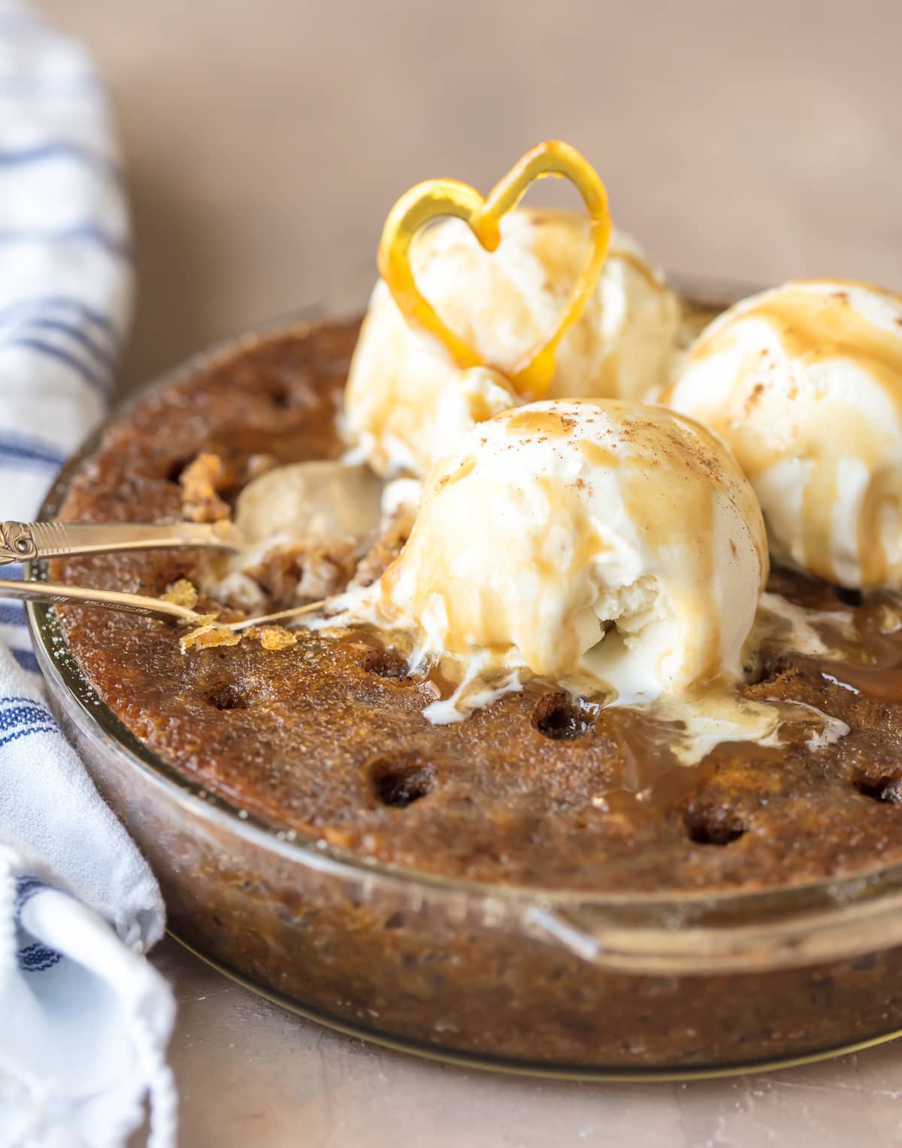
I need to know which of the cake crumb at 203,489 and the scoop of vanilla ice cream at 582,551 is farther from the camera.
cake crumb
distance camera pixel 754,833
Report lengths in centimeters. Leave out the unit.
32.9
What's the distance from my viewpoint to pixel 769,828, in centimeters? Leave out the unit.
32.9
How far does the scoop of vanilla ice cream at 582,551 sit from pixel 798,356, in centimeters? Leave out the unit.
6.4
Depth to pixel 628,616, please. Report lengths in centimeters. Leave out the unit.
35.4
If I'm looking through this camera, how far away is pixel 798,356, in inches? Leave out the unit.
14.9
